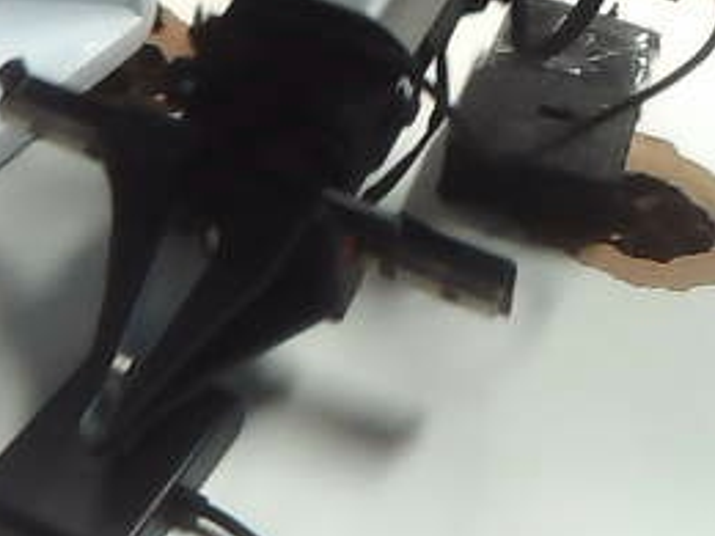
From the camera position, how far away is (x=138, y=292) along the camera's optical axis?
0.36 meters

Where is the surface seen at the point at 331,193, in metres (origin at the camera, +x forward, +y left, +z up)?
(0.356, 0.007, 0.021)

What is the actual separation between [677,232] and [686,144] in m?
0.06

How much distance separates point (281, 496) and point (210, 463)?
0.02 m

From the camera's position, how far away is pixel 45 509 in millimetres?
350

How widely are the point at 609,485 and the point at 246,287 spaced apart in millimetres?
133

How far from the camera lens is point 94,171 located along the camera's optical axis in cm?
47.8

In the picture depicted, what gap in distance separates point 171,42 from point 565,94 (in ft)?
0.54

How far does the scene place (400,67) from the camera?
347mm

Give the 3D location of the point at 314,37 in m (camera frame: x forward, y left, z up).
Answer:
(0.344, 0.011, 0.063)

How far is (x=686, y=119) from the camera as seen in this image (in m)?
0.52

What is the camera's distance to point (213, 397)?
0.39m

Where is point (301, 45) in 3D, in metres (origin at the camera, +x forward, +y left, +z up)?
(0.353, 0.015, 0.062)

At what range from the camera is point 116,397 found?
35.7cm

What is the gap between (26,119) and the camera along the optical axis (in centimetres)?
40.1

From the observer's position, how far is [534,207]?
18.76 inches

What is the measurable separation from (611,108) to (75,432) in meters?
0.25

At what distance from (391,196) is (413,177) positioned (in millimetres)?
14
